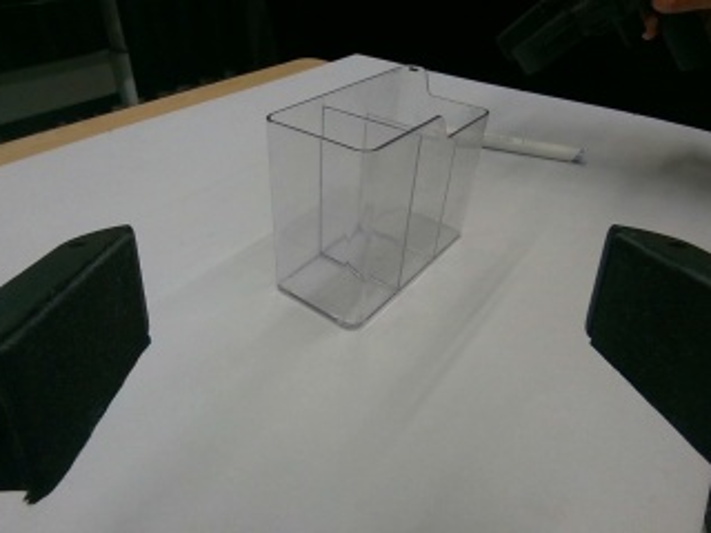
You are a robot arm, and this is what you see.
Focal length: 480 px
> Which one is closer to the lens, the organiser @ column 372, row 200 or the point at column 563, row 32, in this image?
organiser @ column 372, row 200
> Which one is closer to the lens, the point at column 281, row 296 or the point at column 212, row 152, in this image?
point at column 281, row 296
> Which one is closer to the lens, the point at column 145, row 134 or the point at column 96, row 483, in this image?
point at column 96, row 483
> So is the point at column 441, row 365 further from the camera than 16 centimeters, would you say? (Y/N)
Y.
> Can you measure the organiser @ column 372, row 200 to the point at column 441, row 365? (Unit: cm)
9
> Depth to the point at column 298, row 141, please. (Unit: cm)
21
